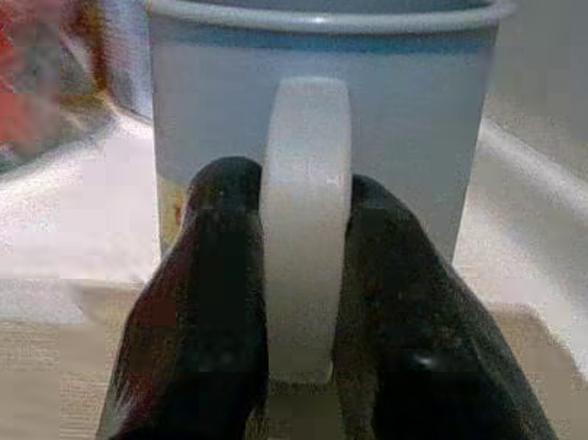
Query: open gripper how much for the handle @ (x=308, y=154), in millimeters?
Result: 10 millimeters.
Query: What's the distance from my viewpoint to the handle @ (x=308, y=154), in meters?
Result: 0.079 meters.
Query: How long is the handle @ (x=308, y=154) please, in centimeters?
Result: 4.8 centimeters.
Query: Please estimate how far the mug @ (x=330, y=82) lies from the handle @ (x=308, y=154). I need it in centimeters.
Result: 2.4 centimeters.
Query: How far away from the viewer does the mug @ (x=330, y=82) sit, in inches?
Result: 3.9 inches.
